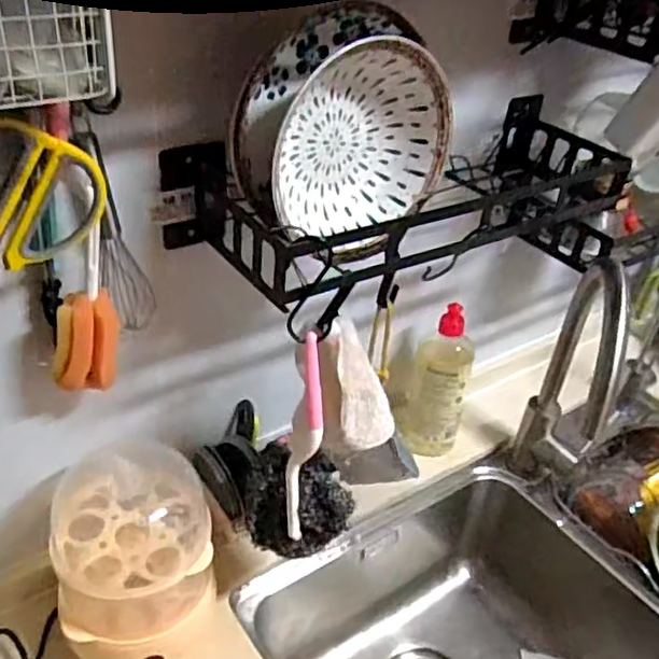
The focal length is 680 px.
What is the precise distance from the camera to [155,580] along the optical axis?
60.7 cm

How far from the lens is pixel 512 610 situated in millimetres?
960

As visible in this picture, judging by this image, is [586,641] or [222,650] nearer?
[222,650]

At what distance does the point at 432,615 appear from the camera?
94.2 centimetres

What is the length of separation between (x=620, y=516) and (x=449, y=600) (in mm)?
262

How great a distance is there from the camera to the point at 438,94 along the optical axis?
0.55 meters

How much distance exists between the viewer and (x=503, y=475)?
0.91 meters

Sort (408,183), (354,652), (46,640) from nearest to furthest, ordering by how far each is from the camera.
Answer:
(408,183)
(46,640)
(354,652)

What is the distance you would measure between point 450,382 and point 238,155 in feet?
1.44

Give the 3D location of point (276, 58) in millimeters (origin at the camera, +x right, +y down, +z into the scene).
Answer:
(-40, -202, 512)

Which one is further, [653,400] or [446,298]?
[653,400]

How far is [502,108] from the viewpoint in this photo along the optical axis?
0.78 metres

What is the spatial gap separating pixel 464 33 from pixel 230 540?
0.62 meters

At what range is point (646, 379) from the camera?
1037mm

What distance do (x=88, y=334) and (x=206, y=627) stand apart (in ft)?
1.02

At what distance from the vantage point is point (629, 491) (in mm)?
911

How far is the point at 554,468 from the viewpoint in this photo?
2.934 feet

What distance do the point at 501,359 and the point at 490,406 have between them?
0.258 ft

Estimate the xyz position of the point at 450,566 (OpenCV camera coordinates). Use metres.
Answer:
(0.176, 0.346, 0.998)

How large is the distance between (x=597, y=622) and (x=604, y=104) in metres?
0.63

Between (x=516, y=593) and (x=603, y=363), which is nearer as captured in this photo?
(x=603, y=363)

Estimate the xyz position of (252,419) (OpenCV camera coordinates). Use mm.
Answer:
(-85, 100, 760)

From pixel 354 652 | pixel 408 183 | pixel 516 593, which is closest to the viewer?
pixel 408 183
